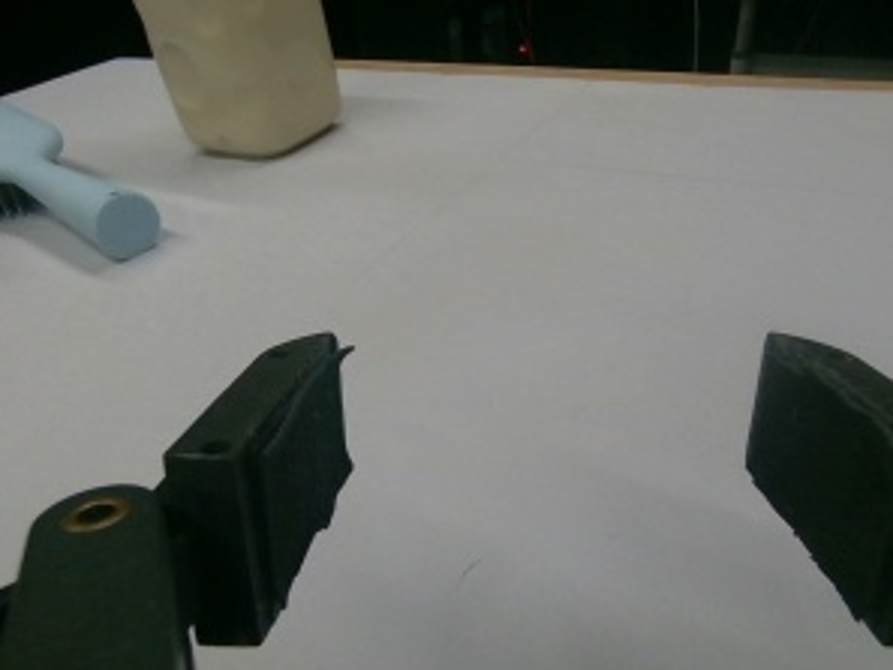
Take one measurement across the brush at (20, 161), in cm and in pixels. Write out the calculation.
Actual size ≈ 5.6 cm
Endpoints: (5, 217), (33, 119)
Size in pixels = √((33 - 5)² + (217 - 119)²) = 102 px
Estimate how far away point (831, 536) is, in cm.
8.3
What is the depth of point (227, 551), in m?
0.069
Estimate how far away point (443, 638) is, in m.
0.142
